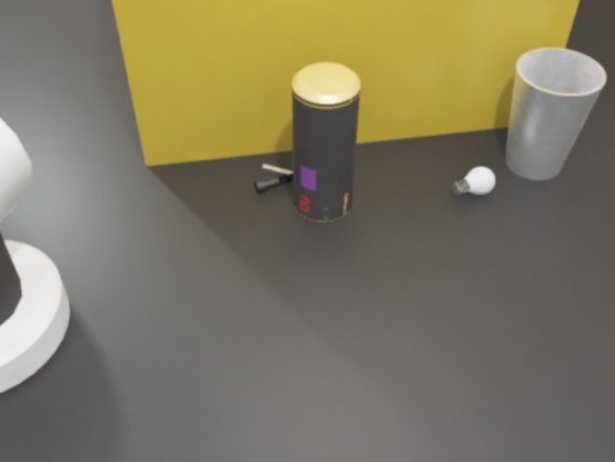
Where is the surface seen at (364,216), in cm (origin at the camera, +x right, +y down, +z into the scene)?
(5.0, -1.3, 62.6)

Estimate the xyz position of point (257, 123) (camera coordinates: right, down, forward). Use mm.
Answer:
(-47, -102, 658)

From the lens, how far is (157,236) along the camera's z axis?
0.606 m

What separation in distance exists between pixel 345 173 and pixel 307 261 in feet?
0.261

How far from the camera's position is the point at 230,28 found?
583 mm

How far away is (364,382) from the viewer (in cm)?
50.8

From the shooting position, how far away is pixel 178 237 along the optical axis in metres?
0.606

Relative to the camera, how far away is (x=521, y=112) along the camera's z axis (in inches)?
24.34

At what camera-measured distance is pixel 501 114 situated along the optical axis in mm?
702

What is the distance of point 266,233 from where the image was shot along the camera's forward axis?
61.0 cm

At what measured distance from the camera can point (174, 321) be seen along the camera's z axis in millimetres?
544

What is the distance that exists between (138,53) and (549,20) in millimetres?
365

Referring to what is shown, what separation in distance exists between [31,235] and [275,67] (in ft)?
0.852
